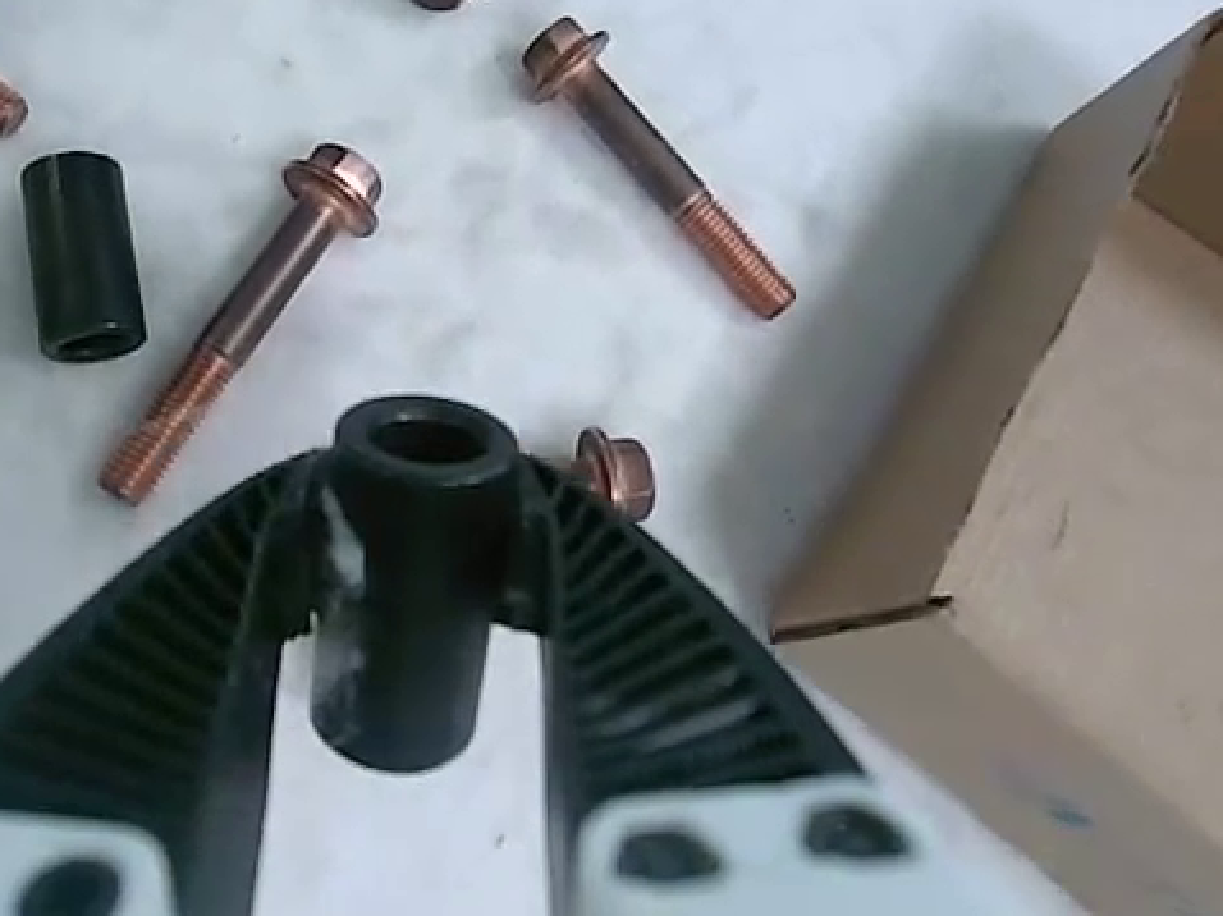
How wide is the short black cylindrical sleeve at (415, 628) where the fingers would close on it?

The short black cylindrical sleeve at (415, 628): about 1.9 cm.

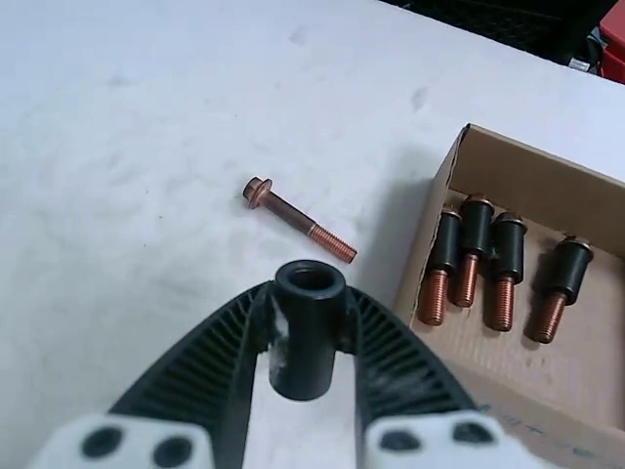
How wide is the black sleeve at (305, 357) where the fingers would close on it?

The black sleeve at (305, 357): about 2.0 cm.

